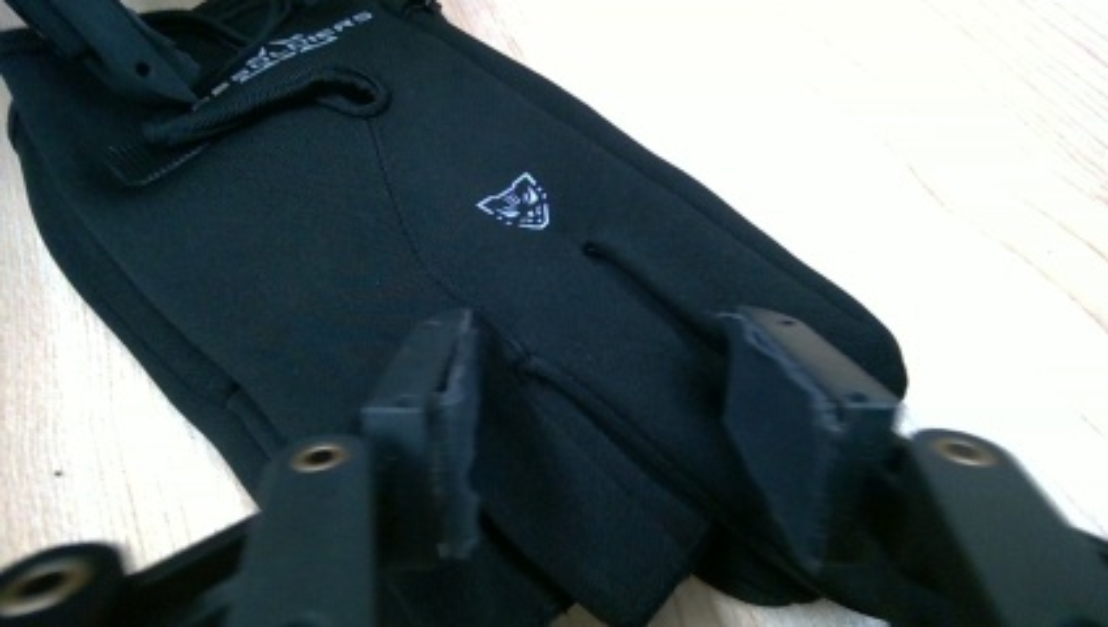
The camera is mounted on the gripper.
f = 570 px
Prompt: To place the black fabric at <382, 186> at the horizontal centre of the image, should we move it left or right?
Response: Right

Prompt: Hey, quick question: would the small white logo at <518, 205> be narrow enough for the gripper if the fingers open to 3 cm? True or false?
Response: True

